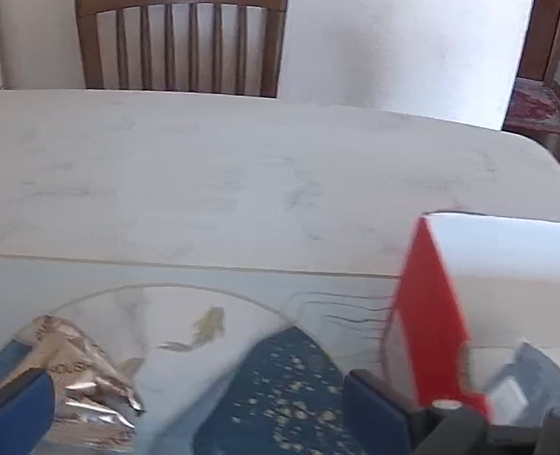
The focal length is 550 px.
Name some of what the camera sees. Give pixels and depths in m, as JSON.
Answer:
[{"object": "red box", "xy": [435, 304], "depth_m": 0.269}]

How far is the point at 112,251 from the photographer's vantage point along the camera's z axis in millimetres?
410

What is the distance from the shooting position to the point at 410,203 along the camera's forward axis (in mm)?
503

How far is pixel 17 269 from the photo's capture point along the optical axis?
1.262ft

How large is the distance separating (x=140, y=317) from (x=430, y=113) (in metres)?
1.140

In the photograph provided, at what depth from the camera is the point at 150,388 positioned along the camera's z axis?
0.318m

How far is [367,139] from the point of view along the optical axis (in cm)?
58.8

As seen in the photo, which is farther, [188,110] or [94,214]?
[188,110]

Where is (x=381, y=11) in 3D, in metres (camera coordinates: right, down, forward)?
(0.243, -0.490, 1.187)

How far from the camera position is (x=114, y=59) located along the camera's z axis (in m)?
1.134

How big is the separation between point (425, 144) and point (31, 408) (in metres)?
0.548

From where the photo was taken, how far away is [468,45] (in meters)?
1.232

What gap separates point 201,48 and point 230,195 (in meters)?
0.804

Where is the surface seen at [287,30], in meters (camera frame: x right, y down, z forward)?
(0.025, -0.448, 1.209)

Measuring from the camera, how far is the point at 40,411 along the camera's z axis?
11.2cm

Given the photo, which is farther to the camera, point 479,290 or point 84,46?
point 84,46

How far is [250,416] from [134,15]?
101.2cm

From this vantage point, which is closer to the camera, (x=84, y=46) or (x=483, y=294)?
(x=483, y=294)
